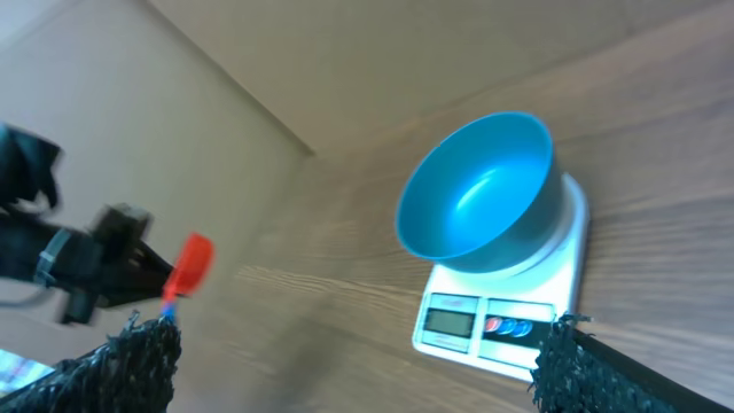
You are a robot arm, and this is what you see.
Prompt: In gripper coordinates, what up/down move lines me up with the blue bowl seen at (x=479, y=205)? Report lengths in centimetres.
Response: Down: 10.1 centimetres.

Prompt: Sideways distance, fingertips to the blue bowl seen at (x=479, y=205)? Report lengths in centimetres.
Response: Right: 12.6 centimetres.

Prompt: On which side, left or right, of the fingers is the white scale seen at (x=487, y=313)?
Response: Right.

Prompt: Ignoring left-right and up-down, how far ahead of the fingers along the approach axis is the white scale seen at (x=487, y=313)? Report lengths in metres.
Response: 0.203 metres.

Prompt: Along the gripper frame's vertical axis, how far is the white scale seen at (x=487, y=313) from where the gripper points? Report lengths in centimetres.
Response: Down: 16.6 centimetres.

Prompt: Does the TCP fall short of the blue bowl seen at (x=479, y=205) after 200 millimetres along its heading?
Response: Yes.

